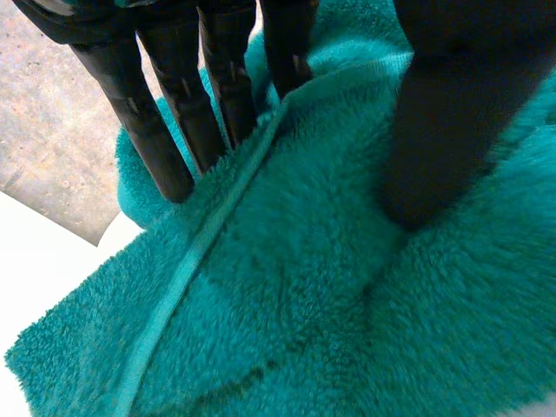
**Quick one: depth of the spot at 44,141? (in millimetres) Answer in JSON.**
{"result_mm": 470}

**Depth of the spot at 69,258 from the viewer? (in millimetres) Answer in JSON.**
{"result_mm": 458}

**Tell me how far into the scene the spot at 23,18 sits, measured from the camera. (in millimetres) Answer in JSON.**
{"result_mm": 425}

